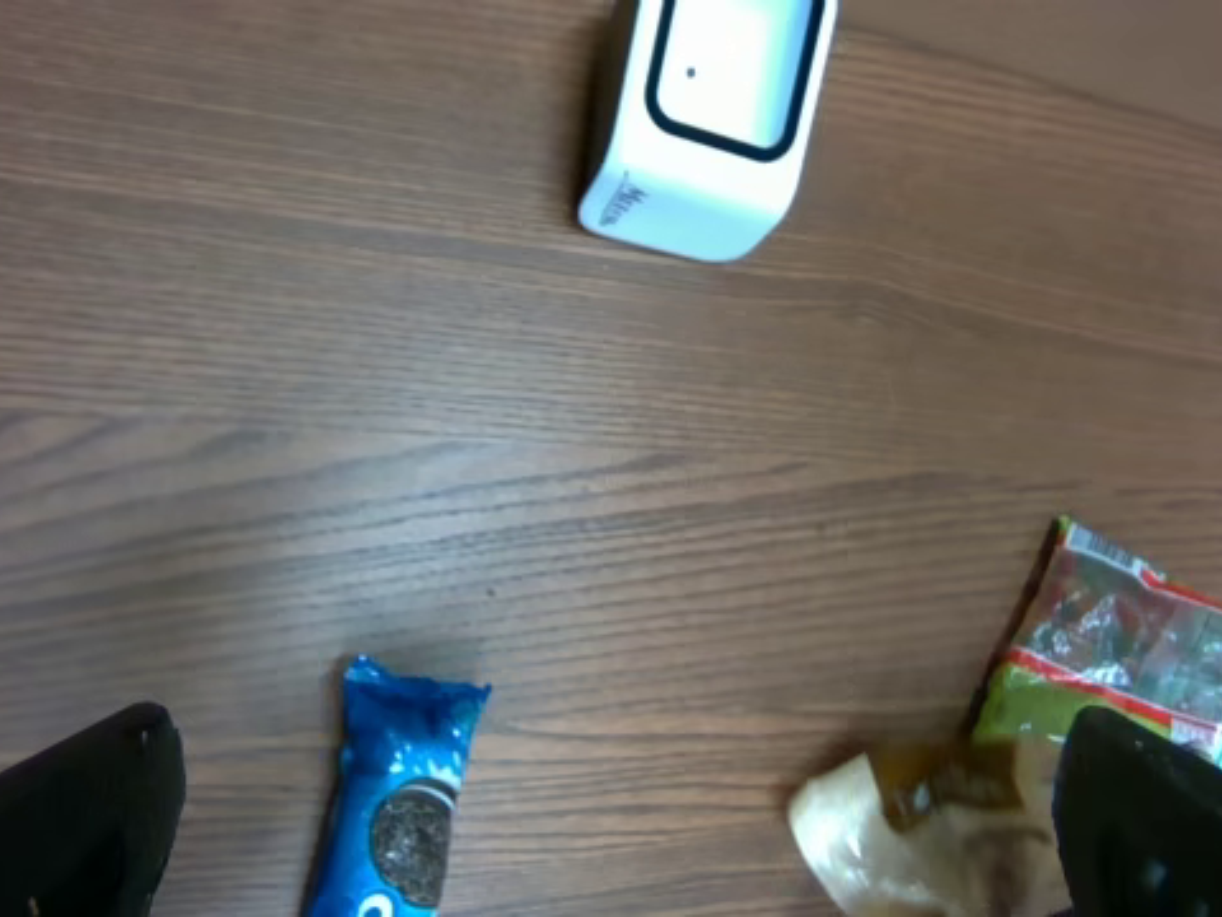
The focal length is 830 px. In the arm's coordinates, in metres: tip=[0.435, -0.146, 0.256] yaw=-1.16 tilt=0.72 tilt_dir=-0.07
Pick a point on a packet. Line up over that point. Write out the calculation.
Packet: at (408, 714)
Going straight down, the gripper lands at: (361, 642)
Error right in the picture ≈ 0.015 m
Error up in the picture ≈ -0.025 m
Picture right, in the arm's axes = (cos(yaw), sin(yaw)) = (cos(-1.16), sin(-1.16)) = (0.399, -0.917)
Picture up, in the arm's axes = (-sin(yaw), cos(yaw)) = (0.917, 0.399)
Move = error right · picture right + error up · picture up = 0.015 · (0.399, -0.917) + (-0.025) · (0.917, 0.399) = (-0.017, -0.024) m
New position = tip + move = (0.435, -0.146) + (-0.017, -0.024) = (0.418, -0.170) m
Length of the move = √((-0.017)² + (-0.024)²) = 0.029 m
Lined up before the move (within 0.02 m)? 0.029 ≥ 0.02, so no
